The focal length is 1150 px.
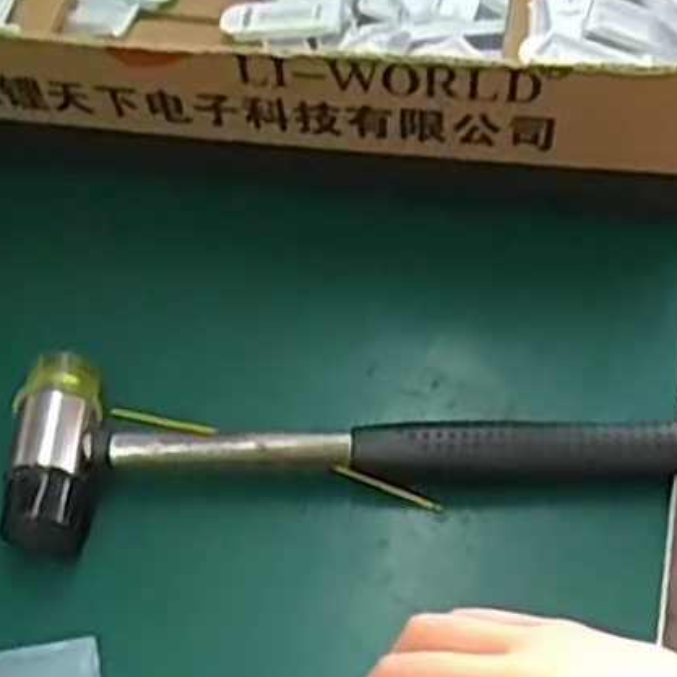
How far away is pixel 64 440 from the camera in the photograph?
0.396 m

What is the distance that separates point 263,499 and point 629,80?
199mm

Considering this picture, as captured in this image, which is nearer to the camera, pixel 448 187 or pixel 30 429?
pixel 30 429

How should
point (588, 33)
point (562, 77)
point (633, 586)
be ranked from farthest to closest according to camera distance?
1. point (588, 33)
2. point (562, 77)
3. point (633, 586)

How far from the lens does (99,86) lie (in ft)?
1.562

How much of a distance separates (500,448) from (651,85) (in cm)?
14.2

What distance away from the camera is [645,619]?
14.90 inches

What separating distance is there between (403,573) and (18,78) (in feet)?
0.855

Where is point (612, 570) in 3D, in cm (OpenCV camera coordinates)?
(9.3, 7.9, 38.8)

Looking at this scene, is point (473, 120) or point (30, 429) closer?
point (30, 429)

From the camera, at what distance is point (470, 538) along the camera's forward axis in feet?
1.291

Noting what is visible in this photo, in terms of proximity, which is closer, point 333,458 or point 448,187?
point 333,458

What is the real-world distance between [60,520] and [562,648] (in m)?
0.168

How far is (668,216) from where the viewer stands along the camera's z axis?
48.6 centimetres

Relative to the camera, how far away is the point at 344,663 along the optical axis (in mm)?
372

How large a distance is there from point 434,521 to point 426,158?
157 millimetres

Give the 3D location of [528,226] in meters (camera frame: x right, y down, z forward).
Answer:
(0.081, -0.047, 0.503)

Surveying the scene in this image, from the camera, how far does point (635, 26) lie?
481mm

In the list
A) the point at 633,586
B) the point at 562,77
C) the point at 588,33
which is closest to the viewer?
the point at 633,586

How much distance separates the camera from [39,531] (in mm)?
380

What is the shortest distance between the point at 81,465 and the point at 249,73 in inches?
6.58

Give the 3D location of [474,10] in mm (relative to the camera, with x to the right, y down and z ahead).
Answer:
(60, -145, 530)

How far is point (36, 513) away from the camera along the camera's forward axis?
376 mm
